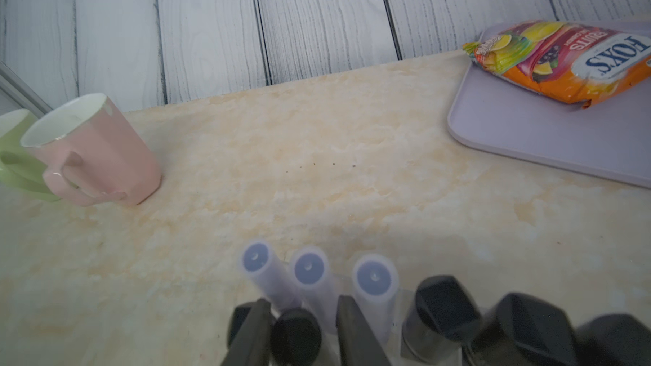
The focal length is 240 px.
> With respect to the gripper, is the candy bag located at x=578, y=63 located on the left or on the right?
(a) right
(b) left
a
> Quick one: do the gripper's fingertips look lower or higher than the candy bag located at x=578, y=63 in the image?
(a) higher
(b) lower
b
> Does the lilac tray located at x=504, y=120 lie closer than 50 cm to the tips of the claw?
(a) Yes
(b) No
a
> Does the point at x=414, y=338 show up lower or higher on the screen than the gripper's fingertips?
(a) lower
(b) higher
a
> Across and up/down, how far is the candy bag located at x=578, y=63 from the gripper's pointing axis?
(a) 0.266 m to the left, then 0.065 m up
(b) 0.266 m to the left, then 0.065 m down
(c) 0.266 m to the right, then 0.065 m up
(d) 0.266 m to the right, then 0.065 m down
c
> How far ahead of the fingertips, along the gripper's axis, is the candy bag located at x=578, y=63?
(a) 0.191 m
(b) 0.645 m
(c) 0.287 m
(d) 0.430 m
a
